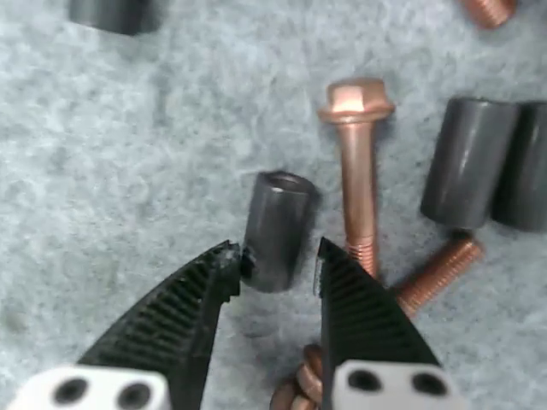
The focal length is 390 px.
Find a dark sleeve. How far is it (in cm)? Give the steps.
Location: (276, 225)
Edge pixels: (261, 290), (291, 174)
Apparent size = √((291 - 261)² + (290 - 174)²) = 120 px
True size ≈ 3.8 cm
Distance from the camera = focal length · true size / apparent size = 390 · 3.8 / 120 = 12.3 cm
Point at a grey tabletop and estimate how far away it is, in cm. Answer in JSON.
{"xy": [102, 171], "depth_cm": 12.9}
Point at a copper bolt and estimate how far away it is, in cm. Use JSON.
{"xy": [355, 171], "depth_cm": 11.2}
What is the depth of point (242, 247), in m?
0.133
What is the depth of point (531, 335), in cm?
13.3
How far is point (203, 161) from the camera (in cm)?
12.5
